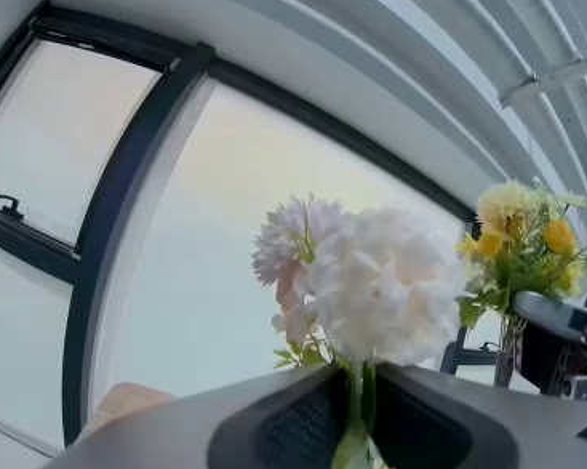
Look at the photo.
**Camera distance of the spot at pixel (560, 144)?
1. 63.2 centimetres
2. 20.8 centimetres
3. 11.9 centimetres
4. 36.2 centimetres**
1

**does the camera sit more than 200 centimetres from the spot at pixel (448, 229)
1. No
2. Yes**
1

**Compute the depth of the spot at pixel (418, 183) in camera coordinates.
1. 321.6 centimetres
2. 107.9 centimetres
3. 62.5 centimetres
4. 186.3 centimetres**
2

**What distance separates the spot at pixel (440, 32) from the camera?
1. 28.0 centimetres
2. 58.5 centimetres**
2

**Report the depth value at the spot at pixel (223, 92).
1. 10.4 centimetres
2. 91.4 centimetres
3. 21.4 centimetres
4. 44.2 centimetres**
2

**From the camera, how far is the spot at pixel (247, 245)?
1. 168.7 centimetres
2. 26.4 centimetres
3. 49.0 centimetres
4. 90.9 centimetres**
4

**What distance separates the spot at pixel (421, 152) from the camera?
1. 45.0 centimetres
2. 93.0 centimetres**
2

